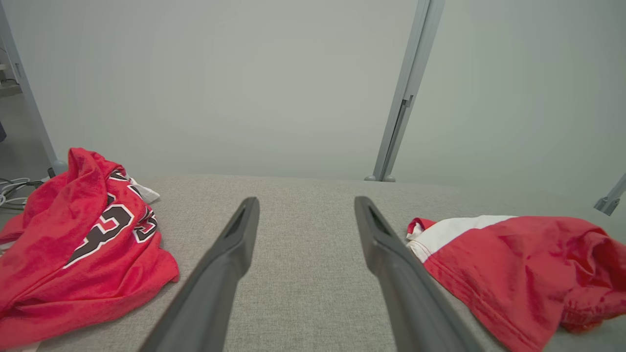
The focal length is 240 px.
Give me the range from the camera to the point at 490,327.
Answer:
It's roughly 217mm from the lens.
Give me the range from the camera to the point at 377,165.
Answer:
It's roughly 793mm from the lens.
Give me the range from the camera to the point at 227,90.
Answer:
It's roughly 627mm from the lens.
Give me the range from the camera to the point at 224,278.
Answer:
It's roughly 70mm from the lens.
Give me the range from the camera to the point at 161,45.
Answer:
It's roughly 557mm from the lens.
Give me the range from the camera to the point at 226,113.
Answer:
It's roughly 656mm from the lens.
